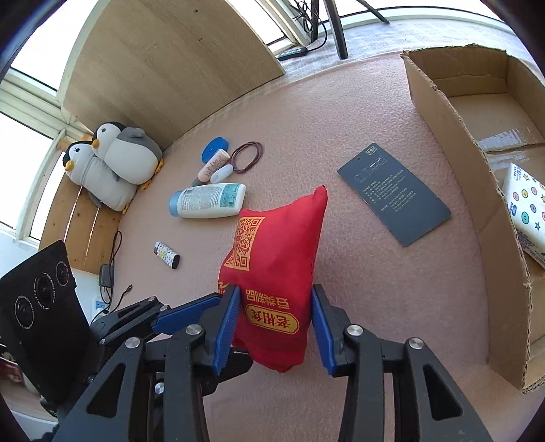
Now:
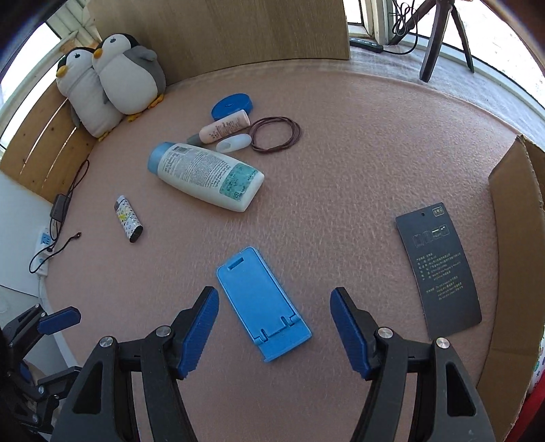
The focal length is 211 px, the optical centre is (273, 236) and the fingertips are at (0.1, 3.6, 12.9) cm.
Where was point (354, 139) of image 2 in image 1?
[298, 134]
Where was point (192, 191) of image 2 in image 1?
[204, 215]
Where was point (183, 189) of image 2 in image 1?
[198, 216]
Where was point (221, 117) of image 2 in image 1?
[208, 160]
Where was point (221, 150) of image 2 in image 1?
[214, 181]
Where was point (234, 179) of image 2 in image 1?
[226, 195]
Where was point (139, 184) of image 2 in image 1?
[167, 228]
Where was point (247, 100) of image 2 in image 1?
[222, 141]
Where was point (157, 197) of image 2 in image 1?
[183, 230]
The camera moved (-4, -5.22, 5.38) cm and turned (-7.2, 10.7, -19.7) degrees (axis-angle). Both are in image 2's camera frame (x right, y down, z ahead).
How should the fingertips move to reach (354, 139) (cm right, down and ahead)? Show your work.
Match in image 1: (298, 134)
Lens distortion: too large to triangulate
Depth by eye ≈ 16.3 cm
Right of the camera ≈ 7.2 cm
Down from the camera ≈ -8.5 cm
From the fingertips = (right, down, depth) - fingertips = (7.2, -8.5, 16.3) - (0.1, 3.6, 12.9) = (7.1, -12.1, 3.4) cm
Between the fingers? no
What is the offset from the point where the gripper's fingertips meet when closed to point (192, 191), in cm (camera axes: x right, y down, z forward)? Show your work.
Match in image 1: (204, 215)
Lens distortion: small
With the camera's turn undone = (204, 215) rotated by (7.2, -10.7, 19.7) degrees = (173, 153)
Shift in y = 153 - 191 = -38 px
Pixels from centre = 153 - 236 = -83 px
Depth = (focal length × move down - pixels from centre × move ahead) / shift = (211 × (-5.22) - (-83) × 5.38) / (-38) = (-1101.42 - (-446.54)) / (-38) = -654.88 / (-38) = 17.2 cm
Right of the camera ≈ -7.0 cm
Down from the camera ≈ -3.9 cm
From the fingertips = (right, down, depth) - fingertips = (-7.0, -3.9, 17.2) - (0.1, 3.6, 12.9) = (-7.1, -7.5, 4.3) cm
Between the fingers? no
